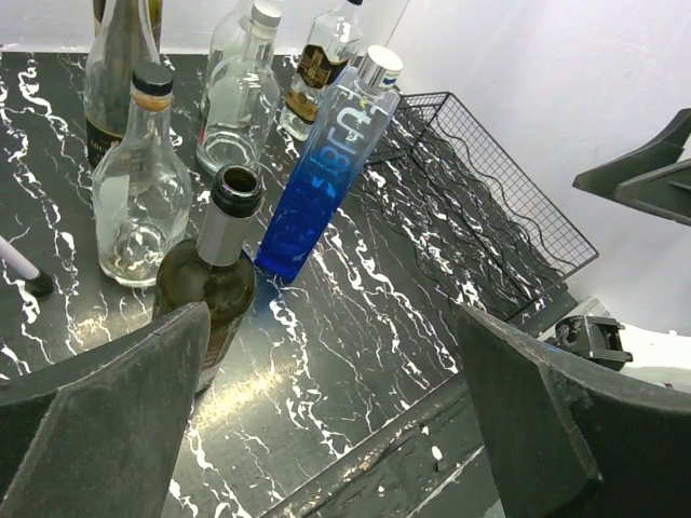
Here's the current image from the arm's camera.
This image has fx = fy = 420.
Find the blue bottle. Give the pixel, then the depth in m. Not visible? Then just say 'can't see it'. column 321, row 174, 0.421 m
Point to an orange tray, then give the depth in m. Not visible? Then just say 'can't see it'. can't see it
